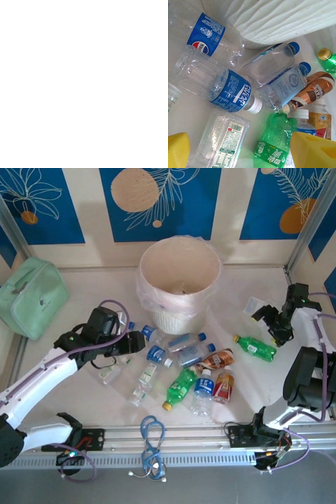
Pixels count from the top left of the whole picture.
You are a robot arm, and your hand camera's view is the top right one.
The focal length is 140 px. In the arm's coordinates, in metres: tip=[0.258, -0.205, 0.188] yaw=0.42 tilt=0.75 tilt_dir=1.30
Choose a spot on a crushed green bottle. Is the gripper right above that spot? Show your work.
Crushed green bottle: at (275, 145)
Going straight down, the gripper lands at: (188, 116)
Offset right in the image ≈ 0.148 m
Offset up in the image ≈ -0.057 m
Image right, in the arm's axes = (cos(yaw), sin(yaw)) = (cos(0.42), sin(0.42)) = (0.913, 0.408)
Image up, in the arm's axes = (-sin(yaw), cos(yaw)) = (-0.408, 0.913)
Move = offset right · image right + offset up · image up = 0.148 · (0.913, 0.408) + (-0.057) · (-0.408, 0.913) = (0.158, 0.008) m
Goal = tip + move = (0.258, -0.205) + (0.158, 0.008) = (0.416, -0.197) m
Distance to move = √(0.158² + 0.008²) = 0.158 m
Lined up (within 0.02 m)? 0.158 ≥ 0.02, so no
